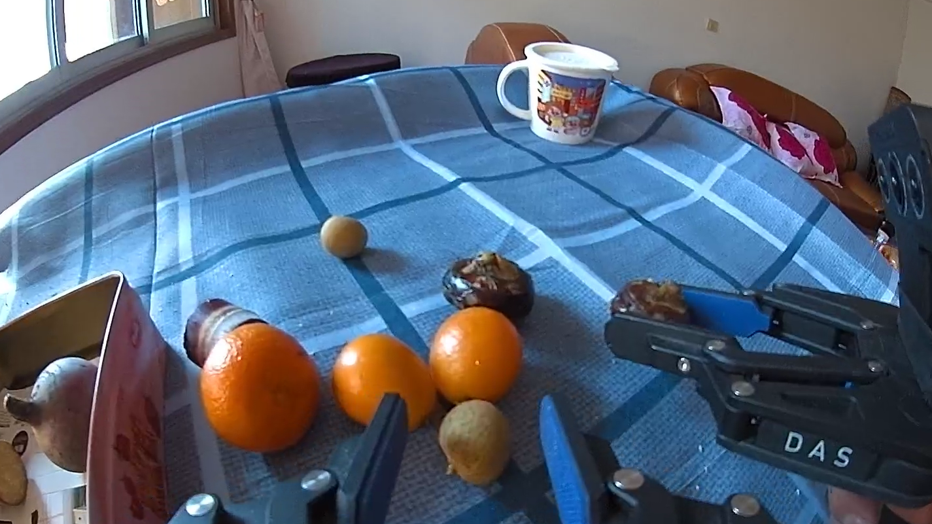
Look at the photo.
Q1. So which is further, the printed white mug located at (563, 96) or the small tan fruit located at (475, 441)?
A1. The printed white mug

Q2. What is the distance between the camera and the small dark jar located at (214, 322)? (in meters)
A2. 0.143 meters

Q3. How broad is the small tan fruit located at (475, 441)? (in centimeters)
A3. 2.4 centimeters

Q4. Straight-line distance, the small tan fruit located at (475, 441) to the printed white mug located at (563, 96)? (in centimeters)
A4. 35.4 centimeters

